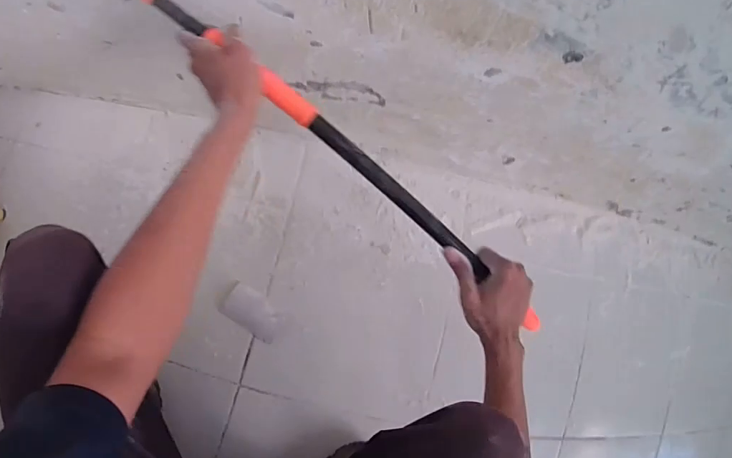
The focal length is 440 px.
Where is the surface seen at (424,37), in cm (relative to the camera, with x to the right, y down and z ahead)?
(7.8, -21.5, 47.8)

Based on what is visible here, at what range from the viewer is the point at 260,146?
75.6 centimetres

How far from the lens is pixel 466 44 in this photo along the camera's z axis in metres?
0.474

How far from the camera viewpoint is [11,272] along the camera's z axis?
294mm

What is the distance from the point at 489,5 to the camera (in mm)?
410

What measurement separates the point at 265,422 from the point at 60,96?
757 mm

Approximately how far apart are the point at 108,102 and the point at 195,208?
548 mm

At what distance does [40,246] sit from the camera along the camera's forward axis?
30.6 centimetres

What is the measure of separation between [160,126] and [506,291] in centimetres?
65.6

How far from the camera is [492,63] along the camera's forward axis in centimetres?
49.7

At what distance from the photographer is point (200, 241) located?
0.374m

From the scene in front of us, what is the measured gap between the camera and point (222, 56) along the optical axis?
0.405 m

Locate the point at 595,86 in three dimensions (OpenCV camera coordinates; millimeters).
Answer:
(305, -162, 488)

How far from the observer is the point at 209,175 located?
0.385 meters

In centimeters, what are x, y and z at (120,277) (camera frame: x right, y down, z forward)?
(-19.4, 4.4, 31.7)

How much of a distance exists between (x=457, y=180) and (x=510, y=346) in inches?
14.92

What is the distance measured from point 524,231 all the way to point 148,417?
0.669 m
